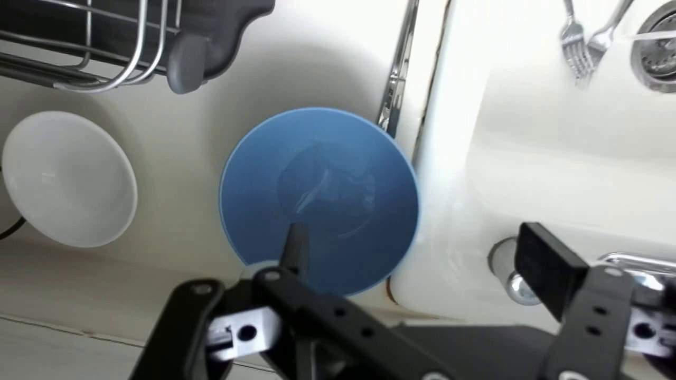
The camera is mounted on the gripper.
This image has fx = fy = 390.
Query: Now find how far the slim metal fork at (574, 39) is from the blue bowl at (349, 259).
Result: About 396 millimetres
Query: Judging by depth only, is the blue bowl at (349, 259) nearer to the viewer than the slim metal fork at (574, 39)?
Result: Yep
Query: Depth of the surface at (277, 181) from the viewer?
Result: About 378 millimetres
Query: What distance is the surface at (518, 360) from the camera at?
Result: About 85 millimetres
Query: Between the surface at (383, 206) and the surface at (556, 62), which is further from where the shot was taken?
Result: The surface at (556, 62)
